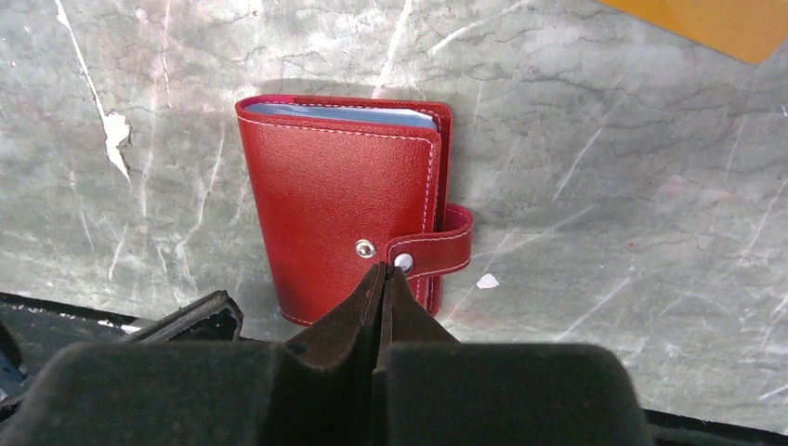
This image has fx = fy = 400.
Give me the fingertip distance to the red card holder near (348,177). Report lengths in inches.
1.5
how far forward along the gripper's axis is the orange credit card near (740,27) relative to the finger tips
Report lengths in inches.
1.3
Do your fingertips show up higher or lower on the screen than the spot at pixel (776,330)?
higher
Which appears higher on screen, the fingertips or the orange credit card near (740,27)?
the orange credit card near (740,27)
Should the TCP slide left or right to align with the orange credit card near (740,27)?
right
